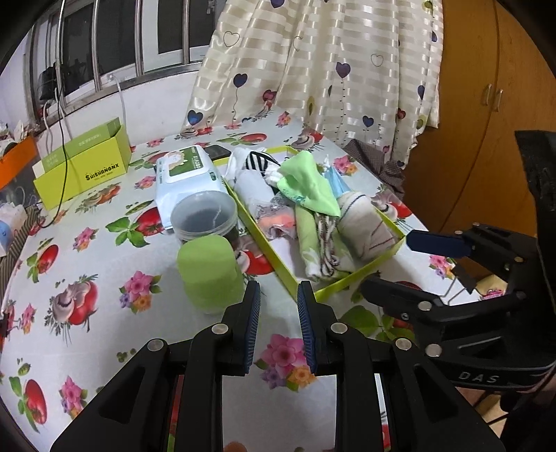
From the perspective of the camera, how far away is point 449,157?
655 millimetres

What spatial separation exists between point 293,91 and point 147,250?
2.045 ft

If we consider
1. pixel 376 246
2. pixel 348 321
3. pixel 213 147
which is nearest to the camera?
pixel 348 321

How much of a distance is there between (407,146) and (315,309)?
96.0cm

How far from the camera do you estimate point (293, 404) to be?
0.133 metres

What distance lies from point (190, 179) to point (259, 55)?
17.69 inches

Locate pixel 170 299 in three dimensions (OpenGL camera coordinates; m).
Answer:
(-0.111, -0.069, -0.197)

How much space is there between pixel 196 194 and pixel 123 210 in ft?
0.617

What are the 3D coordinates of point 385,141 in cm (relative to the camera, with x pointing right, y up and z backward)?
(46.0, 38.9, -76.2)

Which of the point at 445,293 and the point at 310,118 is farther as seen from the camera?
the point at 310,118

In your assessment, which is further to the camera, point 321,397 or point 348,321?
point 348,321

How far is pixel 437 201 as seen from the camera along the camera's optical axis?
30.85 inches

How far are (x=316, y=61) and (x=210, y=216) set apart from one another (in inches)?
25.02

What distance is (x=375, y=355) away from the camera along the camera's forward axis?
65 millimetres

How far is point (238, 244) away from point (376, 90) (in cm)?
76.7

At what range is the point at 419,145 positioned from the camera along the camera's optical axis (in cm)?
76.2

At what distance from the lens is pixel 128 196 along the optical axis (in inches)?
12.80

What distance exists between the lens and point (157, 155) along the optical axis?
0.454m

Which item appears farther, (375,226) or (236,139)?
(236,139)

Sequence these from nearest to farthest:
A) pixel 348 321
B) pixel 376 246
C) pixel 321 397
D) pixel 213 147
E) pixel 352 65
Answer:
1. pixel 321 397
2. pixel 348 321
3. pixel 376 246
4. pixel 213 147
5. pixel 352 65

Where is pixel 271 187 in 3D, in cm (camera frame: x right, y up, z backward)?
(-0.6, 5.9, -27.4)

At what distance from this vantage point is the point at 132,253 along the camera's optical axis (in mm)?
236

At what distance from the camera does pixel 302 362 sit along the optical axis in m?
0.160
